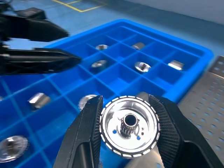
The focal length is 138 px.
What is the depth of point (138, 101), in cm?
9.2
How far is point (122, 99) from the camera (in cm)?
9.3
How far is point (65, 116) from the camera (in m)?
0.22
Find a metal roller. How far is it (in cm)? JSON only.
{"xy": [128, 125], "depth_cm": 8.3}
